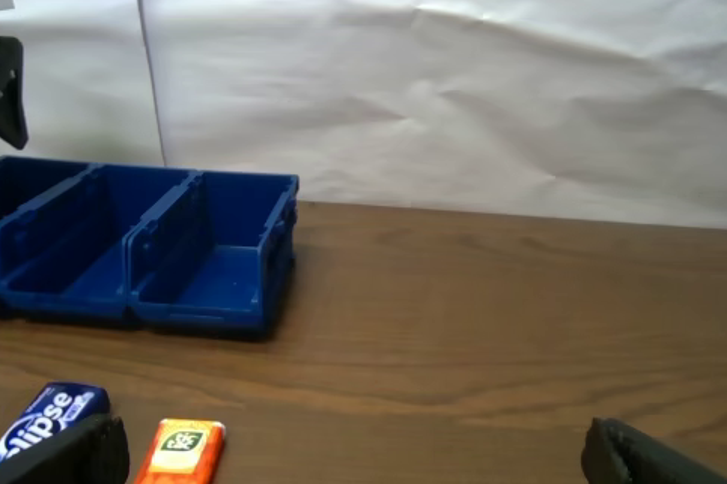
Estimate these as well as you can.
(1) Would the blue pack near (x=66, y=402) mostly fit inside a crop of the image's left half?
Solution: Yes.
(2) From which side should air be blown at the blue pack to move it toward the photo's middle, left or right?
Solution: Left.
